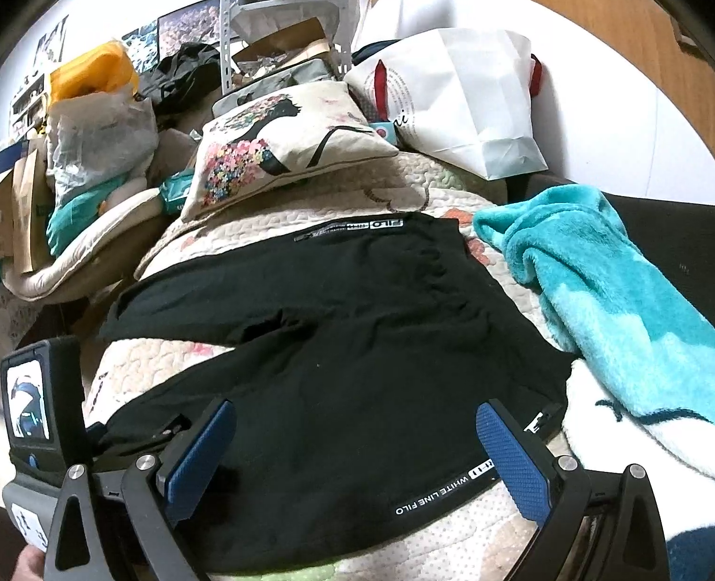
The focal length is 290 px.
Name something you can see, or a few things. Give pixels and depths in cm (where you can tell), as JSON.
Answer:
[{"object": "white paper bag", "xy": [460, 94], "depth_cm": 42.3}, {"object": "teal fleece blanket", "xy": [611, 293]}, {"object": "pants", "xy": [361, 368], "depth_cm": 23.4}, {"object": "flowered cushion", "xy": [276, 146], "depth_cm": 42.3}]

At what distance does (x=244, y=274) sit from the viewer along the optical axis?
1.172 ft

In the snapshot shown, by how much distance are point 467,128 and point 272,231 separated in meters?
0.397

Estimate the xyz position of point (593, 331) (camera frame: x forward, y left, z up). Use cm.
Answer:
(17.4, -18.9, -2.8)

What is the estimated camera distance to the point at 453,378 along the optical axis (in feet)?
0.725

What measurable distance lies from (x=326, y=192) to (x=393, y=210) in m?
0.131

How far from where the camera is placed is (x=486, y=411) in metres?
0.099

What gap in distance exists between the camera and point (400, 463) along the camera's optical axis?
16.9cm

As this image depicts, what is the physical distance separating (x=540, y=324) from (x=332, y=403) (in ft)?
0.762

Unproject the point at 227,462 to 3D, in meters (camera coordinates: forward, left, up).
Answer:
(0.166, 0.093, -0.120)

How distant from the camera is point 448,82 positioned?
16.69 inches

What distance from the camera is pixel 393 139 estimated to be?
1.942 feet

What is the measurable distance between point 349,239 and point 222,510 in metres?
0.345

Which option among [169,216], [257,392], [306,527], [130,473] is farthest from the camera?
[169,216]

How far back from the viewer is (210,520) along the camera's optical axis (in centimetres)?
12.4

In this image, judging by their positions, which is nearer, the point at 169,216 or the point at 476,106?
the point at 476,106

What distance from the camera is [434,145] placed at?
532mm

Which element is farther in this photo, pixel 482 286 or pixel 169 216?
pixel 169 216
